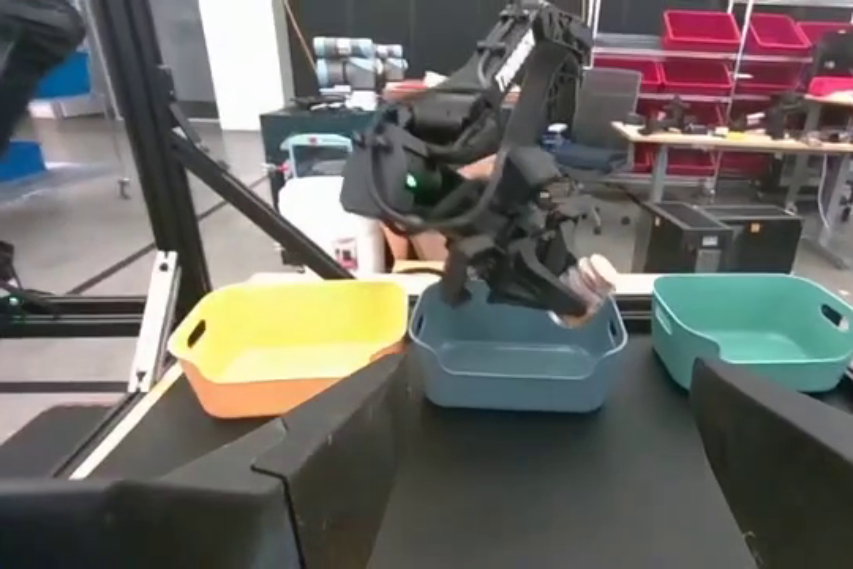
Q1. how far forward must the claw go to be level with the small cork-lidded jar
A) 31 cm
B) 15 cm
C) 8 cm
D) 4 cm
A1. A) 31 cm

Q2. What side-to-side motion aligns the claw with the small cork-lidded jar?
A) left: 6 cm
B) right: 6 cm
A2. B) right: 6 cm

